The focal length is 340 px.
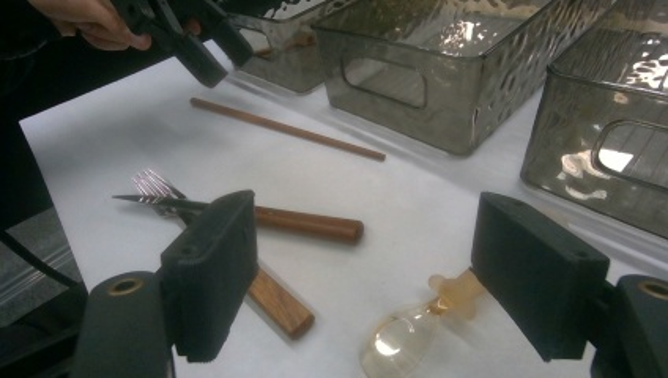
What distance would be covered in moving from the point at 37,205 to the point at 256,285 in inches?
53.06

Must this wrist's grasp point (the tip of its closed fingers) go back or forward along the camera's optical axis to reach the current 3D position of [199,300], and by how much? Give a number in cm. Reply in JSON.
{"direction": "back", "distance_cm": 4.7}

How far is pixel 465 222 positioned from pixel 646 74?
222mm

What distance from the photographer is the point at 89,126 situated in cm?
39.3

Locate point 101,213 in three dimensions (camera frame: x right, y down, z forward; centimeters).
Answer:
(-18.9, 2.0, 27.7)

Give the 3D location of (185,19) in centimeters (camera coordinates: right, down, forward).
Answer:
(-13.7, -15.7, 31.5)

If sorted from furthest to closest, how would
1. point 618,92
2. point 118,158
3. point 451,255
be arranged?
point 118,158, point 451,255, point 618,92

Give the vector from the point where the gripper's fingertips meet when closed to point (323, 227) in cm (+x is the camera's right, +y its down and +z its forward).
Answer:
(-1.5, 1.7, 9.8)

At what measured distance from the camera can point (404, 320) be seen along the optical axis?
0.170 metres

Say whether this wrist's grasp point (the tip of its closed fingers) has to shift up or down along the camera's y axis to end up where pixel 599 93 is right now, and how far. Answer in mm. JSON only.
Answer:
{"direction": "up", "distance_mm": 51}

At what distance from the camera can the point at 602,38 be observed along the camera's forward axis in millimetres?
222

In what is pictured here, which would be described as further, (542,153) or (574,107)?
(542,153)

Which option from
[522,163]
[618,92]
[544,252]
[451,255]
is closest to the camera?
[544,252]

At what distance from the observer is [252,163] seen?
0.291 meters

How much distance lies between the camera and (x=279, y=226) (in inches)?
8.71

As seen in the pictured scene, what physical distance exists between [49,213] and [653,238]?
5.600 feet

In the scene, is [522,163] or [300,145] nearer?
[522,163]

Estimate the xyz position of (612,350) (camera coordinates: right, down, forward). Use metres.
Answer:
(0.052, 0.030, 0.063)

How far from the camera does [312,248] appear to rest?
21.6 cm

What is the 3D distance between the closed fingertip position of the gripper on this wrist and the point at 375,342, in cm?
8.9

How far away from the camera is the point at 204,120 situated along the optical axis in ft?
1.177

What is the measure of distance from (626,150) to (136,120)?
16.91 inches

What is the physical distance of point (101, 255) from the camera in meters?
0.243

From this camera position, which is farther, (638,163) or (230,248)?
(638,163)

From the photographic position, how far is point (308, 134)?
305mm

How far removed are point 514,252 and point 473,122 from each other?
0.540 ft

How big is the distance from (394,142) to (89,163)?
0.975 feet
